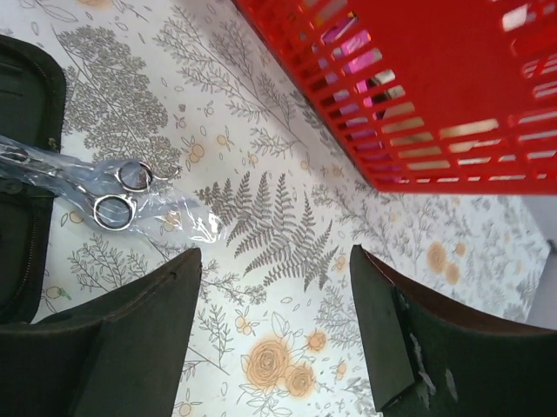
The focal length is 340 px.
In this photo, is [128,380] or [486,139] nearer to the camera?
[128,380]

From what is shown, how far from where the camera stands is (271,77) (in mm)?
328

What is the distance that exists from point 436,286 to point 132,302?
1.408 feet

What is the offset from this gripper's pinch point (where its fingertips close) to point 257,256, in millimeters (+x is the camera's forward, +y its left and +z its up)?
(156, 18, -20)

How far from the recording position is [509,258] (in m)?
0.539

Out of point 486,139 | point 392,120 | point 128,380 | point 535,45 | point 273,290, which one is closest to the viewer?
point 128,380

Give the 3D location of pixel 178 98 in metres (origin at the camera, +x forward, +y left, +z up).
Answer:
(0.279, 0.082, 0.093)

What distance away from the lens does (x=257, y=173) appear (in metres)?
0.312

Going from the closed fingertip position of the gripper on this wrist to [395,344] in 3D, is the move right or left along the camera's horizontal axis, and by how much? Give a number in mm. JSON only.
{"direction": "right", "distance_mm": 33}

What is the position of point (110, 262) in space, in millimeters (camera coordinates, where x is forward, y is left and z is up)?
(244, 120, -36)

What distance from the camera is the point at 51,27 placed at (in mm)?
235

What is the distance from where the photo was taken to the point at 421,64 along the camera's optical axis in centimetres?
23.1

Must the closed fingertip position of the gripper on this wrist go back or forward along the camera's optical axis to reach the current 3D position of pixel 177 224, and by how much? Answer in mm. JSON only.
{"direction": "forward", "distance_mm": 121}

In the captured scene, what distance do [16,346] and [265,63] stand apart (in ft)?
1.059

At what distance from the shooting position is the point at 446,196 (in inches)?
18.19

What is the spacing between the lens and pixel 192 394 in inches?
10.50

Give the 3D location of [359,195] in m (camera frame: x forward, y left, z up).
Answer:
(0.377, -0.089, 0.019)

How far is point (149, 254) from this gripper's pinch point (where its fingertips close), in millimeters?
146

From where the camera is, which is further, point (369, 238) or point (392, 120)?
point (369, 238)

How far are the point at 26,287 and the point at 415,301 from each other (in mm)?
225

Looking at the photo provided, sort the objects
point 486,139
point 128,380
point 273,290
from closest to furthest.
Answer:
point 128,380
point 486,139
point 273,290

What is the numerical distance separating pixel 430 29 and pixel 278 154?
6.29 inches

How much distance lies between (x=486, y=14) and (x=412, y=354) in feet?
0.635

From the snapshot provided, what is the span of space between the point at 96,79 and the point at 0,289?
15.4 centimetres

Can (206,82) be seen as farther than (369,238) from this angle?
No

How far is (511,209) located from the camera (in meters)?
0.554

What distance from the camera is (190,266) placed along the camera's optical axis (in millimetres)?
127
